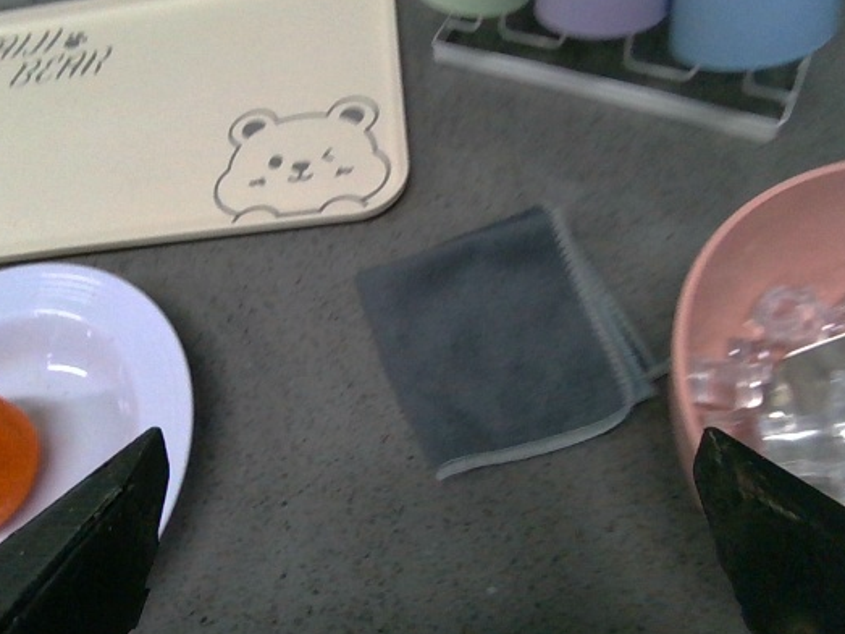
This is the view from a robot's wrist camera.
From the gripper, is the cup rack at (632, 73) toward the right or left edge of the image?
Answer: right
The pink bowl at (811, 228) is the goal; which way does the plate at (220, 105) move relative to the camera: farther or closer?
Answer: closer
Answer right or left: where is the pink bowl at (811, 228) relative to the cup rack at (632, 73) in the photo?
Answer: right
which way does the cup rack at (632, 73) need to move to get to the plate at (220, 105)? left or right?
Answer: left
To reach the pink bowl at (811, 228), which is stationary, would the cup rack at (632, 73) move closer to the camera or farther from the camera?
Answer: closer
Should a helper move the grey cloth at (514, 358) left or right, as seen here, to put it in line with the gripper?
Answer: left
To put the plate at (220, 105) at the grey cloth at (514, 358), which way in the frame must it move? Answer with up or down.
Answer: down
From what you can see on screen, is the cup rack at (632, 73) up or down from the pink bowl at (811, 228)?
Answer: up
